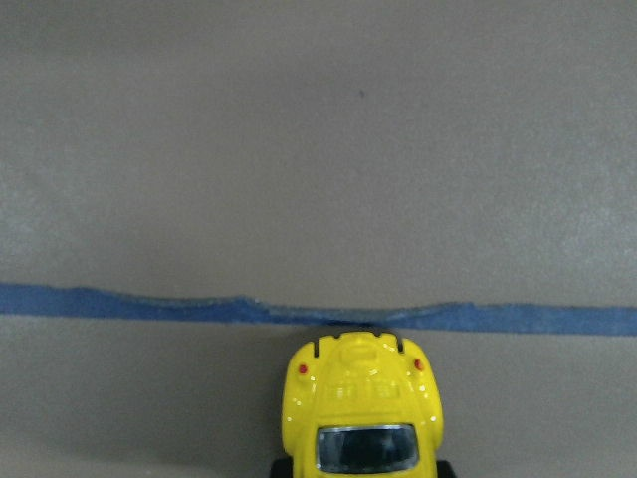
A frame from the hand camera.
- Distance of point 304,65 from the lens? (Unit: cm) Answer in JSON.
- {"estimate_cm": 13.1}
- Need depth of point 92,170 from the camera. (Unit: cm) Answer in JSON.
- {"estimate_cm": 13.6}
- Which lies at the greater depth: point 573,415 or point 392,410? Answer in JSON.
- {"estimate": "point 573,415"}
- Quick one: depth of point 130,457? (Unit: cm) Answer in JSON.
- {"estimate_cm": 15.6}
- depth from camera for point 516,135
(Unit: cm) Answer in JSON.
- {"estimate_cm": 13.7}
